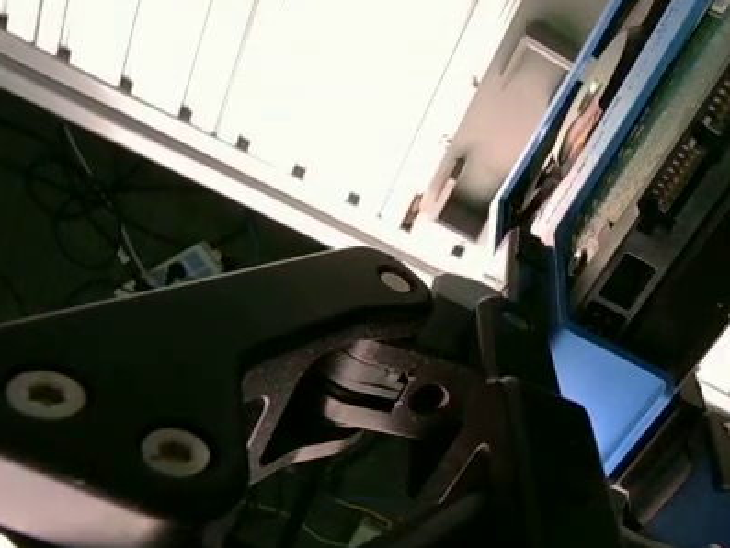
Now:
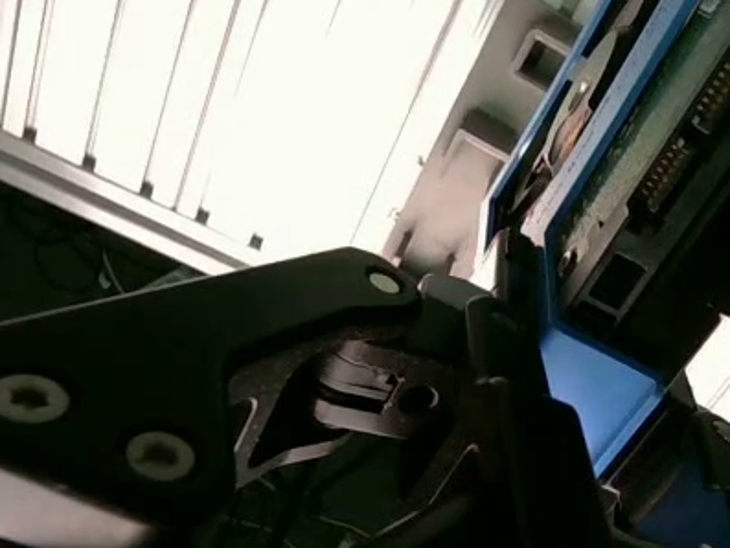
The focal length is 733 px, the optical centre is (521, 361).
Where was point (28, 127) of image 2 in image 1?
[62, 46]
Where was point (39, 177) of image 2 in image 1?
[73, 99]
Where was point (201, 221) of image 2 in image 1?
[242, 148]
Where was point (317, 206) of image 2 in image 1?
[364, 132]
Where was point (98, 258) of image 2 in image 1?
[116, 232]
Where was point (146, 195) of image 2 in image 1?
[184, 119]
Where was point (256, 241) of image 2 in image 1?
[299, 171]
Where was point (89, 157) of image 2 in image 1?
[125, 79]
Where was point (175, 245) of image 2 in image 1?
[213, 173]
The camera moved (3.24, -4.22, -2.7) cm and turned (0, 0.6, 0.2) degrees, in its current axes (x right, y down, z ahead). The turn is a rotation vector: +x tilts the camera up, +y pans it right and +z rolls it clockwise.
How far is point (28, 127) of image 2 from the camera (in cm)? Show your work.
Same point in image 1: (62, 46)
Lens distortion: too large to triangulate
Estimated depth ~ 48.0 cm
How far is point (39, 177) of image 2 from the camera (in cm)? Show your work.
Same point in image 1: (73, 99)
Lens distortion: too large to triangulate
Estimated depth ~ 49.3 cm
